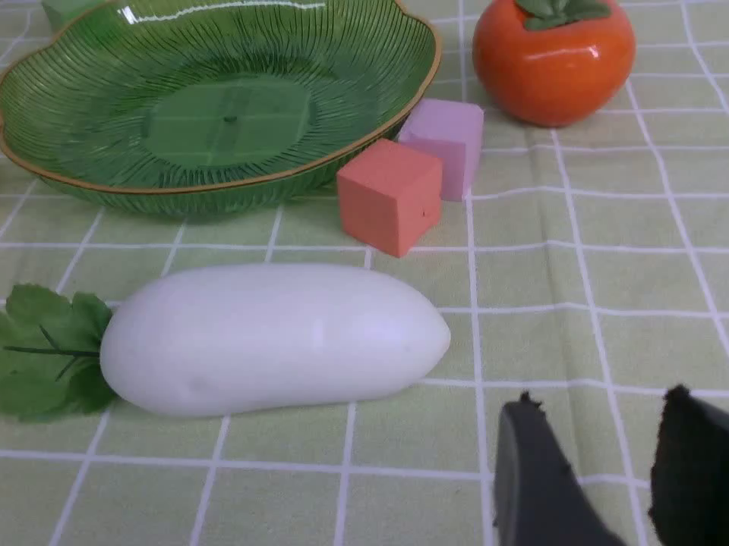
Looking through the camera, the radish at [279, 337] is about 9 inches away.
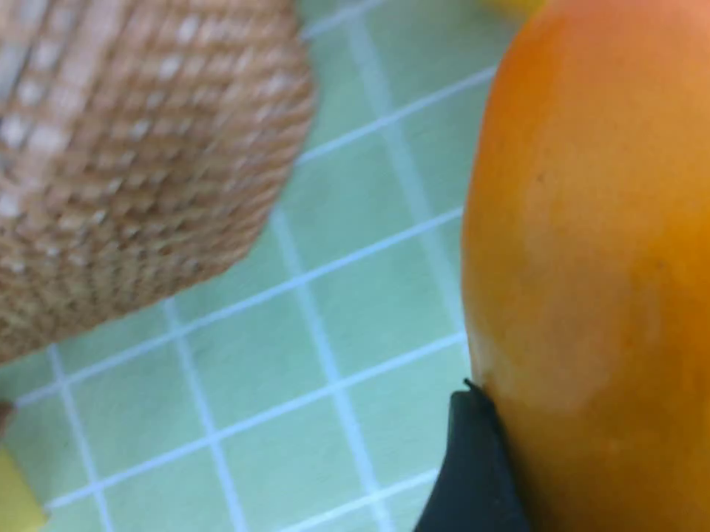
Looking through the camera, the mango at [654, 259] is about 3 inches away.
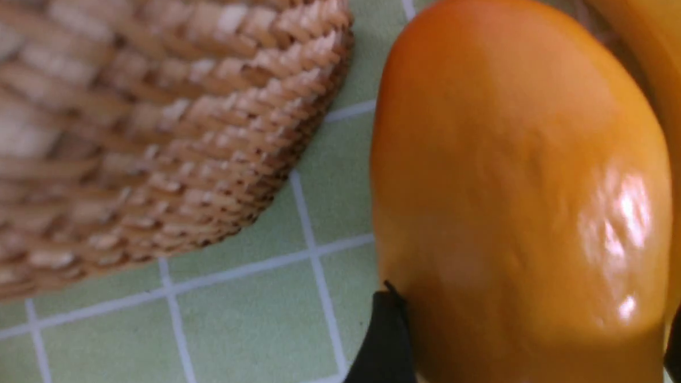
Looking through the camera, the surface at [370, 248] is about 6 inches away.
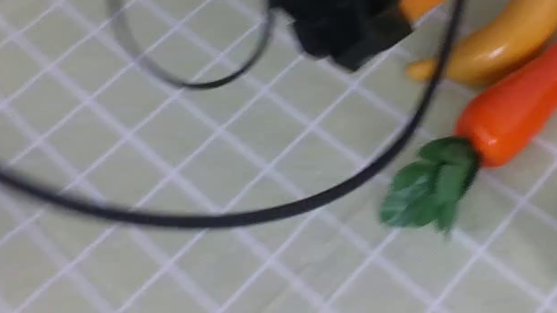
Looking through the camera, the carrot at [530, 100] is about 19 inches away.
